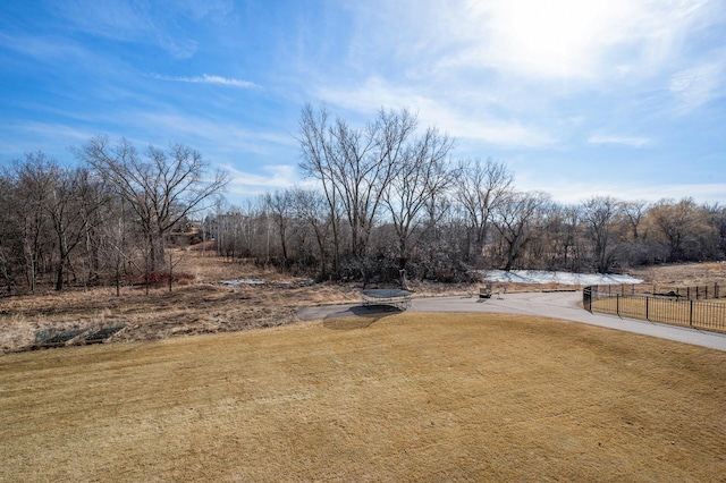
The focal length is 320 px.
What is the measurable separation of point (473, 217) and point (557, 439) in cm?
3817

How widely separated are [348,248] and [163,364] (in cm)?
2290

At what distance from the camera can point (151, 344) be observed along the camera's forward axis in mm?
10578

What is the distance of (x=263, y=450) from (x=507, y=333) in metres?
9.67

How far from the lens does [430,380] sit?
8180 millimetres

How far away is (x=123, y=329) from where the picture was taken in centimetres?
1185

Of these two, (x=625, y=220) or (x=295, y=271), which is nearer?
(x=295, y=271)

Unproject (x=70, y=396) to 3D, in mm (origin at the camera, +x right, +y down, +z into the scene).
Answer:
(-6611, 3504, 7172)

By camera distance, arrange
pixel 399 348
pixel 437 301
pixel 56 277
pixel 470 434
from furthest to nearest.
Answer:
pixel 56 277, pixel 437 301, pixel 399 348, pixel 470 434

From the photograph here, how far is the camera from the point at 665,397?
7.44 m

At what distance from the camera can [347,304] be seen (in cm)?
1692

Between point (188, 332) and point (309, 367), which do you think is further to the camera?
point (188, 332)

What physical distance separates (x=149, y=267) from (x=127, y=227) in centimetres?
808

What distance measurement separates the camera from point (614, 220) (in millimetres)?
55969

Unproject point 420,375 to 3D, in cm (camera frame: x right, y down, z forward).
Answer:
(153, 358, 845)

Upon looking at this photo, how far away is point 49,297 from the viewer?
18344 mm

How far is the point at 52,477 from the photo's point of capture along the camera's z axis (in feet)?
15.8

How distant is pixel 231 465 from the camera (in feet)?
17.0

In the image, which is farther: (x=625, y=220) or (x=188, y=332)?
(x=625, y=220)

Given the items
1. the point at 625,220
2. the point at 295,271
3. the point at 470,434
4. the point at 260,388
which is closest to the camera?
the point at 470,434

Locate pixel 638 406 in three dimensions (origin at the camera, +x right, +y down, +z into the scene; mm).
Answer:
(6138, 3683, 7070)

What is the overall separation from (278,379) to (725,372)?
38.6 ft

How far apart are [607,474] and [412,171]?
26517mm
